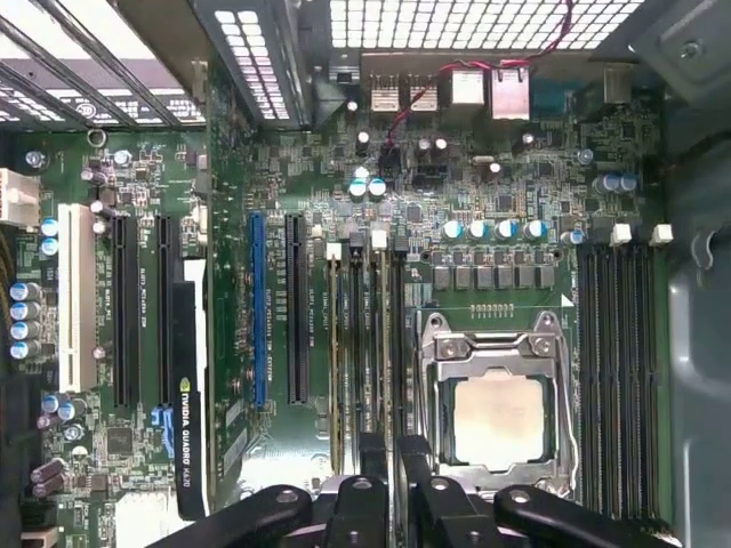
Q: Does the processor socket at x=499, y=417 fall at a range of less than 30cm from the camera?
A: Yes.
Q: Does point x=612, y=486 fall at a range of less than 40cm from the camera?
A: Yes.
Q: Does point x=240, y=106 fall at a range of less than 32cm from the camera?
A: Yes.
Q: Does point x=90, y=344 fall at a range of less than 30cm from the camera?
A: Yes.
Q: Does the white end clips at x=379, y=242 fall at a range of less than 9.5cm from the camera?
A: No.
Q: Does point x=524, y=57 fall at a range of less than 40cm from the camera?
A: Yes.
